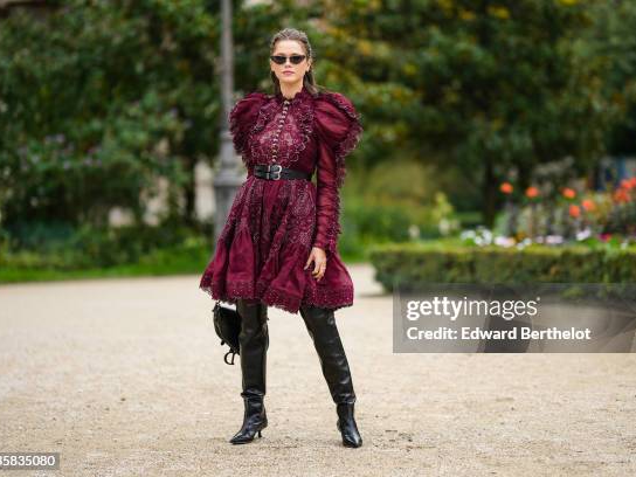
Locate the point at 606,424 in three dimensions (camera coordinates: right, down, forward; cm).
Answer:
(139, 90, 604)

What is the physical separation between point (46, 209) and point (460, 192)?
1309 centimetres

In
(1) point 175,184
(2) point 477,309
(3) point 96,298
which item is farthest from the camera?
(1) point 175,184

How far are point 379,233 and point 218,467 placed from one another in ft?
67.1

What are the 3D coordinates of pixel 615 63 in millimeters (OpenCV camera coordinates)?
(6797, -3993, 28600)

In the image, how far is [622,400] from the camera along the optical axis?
6.81 meters

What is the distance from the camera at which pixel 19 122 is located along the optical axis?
19571 millimetres

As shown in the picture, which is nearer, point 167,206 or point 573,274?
point 573,274

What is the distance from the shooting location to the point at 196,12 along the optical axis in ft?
65.7

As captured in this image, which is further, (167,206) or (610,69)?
(610,69)

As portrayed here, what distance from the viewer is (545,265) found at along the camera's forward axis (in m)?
12.3

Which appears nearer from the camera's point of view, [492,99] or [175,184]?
[175,184]

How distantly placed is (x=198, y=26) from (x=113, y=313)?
8352 millimetres

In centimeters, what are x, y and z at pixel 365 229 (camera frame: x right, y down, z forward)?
(96, -18, 2545)

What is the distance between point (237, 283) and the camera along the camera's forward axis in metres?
5.57

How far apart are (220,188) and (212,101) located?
3434mm

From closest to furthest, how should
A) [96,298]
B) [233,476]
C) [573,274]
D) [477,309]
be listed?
1. [233,476]
2. [477,309]
3. [573,274]
4. [96,298]

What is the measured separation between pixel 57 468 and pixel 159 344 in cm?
486

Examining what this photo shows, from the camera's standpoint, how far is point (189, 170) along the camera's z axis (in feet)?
72.3

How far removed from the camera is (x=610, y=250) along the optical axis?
11.7 m

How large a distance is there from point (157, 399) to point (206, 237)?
47.4 feet

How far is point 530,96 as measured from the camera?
26.7 meters

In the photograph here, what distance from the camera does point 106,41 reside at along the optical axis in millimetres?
20295
